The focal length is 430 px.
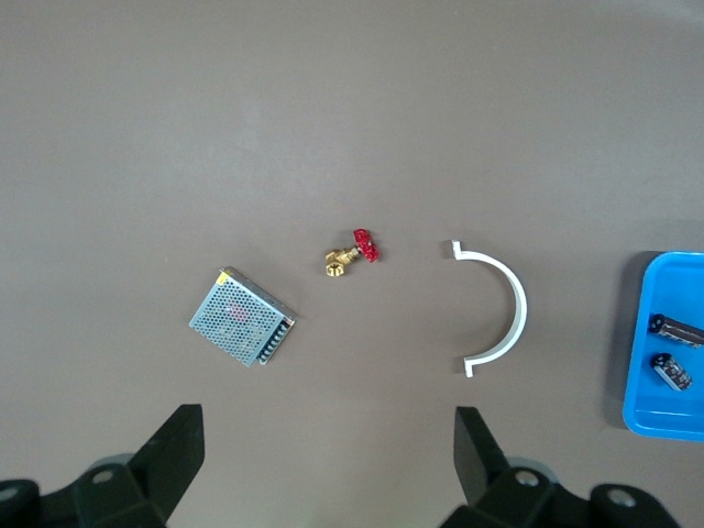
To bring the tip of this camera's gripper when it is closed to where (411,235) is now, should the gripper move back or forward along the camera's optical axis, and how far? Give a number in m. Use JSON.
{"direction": "forward", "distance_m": 0.452}

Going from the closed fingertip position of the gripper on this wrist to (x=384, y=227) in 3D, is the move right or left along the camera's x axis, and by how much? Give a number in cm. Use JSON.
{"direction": "right", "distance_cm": 5.2}

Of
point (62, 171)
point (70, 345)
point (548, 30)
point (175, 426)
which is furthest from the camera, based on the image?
point (70, 345)

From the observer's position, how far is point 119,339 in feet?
2.228

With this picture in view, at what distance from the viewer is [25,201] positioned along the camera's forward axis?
0.659m

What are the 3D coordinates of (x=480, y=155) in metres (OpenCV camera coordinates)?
(0.173, -0.157, 0.592)

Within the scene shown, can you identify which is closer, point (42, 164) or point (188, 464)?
point (188, 464)

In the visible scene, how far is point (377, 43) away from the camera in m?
0.582

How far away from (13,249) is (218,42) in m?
0.459

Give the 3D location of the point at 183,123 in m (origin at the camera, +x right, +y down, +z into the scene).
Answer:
(-0.253, -0.212, 0.621)

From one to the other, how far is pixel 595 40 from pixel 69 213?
79.6 centimetres

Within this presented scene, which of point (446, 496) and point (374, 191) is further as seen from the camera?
point (446, 496)

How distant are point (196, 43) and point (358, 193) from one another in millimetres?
314

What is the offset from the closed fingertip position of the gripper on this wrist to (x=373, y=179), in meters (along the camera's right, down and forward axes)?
(0.036, -0.189, 0.445)

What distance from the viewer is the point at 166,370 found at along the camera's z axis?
68.0 cm

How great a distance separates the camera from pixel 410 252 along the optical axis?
2.032 ft

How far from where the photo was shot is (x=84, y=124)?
0.633 m

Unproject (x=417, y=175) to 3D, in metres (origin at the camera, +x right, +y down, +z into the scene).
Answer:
(0.087, -0.132, 0.603)

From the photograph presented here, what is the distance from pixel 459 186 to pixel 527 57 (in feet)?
0.625

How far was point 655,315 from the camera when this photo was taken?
0.596 m

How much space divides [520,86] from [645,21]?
17.0 cm

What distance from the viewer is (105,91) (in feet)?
2.046

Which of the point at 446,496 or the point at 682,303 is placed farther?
the point at 446,496

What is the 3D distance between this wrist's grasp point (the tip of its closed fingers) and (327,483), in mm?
594

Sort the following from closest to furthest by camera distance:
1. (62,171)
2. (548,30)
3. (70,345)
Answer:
(548,30)
(62,171)
(70,345)

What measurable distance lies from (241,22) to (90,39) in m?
0.226

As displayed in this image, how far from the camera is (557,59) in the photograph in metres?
0.565
